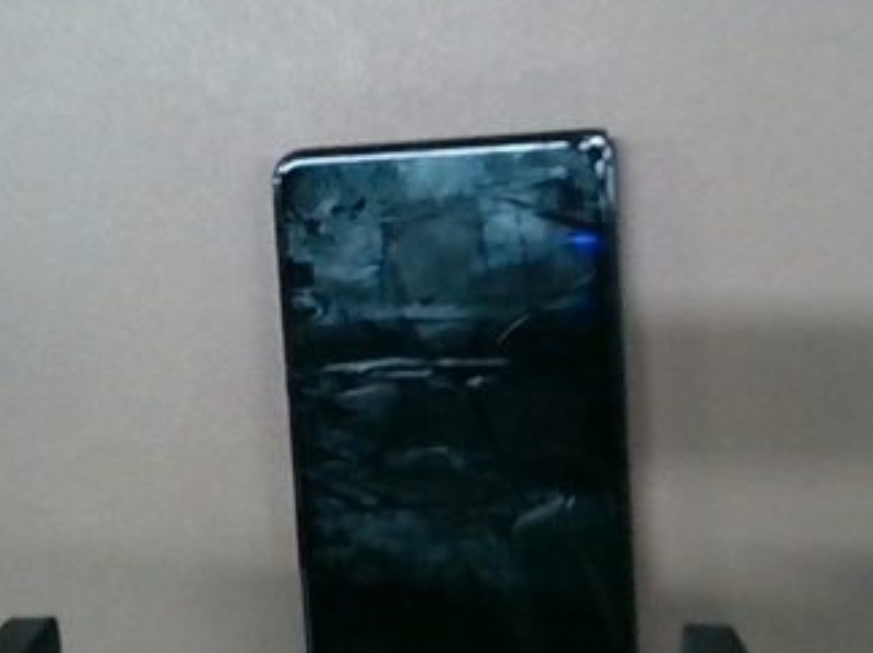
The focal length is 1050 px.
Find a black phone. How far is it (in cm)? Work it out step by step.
Position in the image: (448, 266)
Edges: (298, 514), (628, 499)
Size in the image = √((628 - 298)² + (514 - 499)²) = 330 px
Actual size ≈ 7.1 cm
Distance = focal length × actual size / size in the image = 1050 × 7.1 / 330 = 22.6 cm
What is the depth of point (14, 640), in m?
0.139
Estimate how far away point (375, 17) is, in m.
0.226
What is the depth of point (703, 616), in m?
0.228
